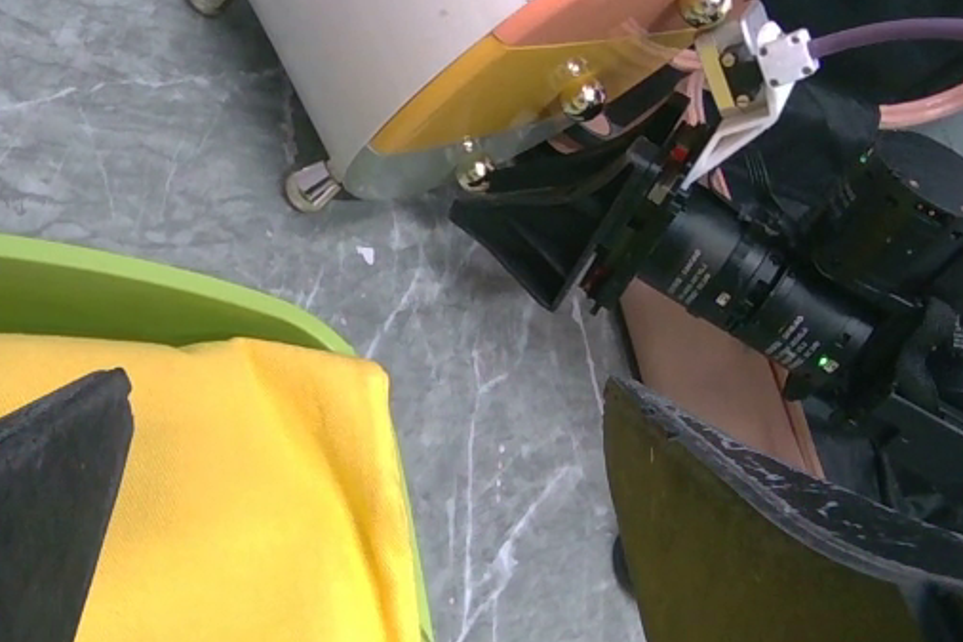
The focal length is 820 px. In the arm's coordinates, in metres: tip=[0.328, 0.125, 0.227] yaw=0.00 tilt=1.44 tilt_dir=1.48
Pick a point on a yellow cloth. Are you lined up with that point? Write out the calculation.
Yellow cloth: pixel (248, 627)
Going straight down, the gripper lands at: (41, 578)
Error right in the image ≈ 0.047 m
Error up in the image ≈ -0.021 m
Image right, in the arm's axes = (cos(yaw), sin(yaw)) = (cos(0.00), sin(0.00)) = (1.000, 0.000)
Image up, in the arm's axes = (-sin(yaw), cos(yaw)) = (0.000, 1.000)
Move = error right × image right + error up × image up = 0.047 × (1.000, 0.000) + (-0.021) × (0.000, 1.000) = (0.047, -0.021) m
New position = tip + move = (0.328, 0.125) + (0.047, -0.021) = (0.375, 0.104) m
Length of the move = √(0.047² + (-0.021)²) = 0.051 m
Lined up (within 0.02 m)? 0.051 ≥ 0.02, so no
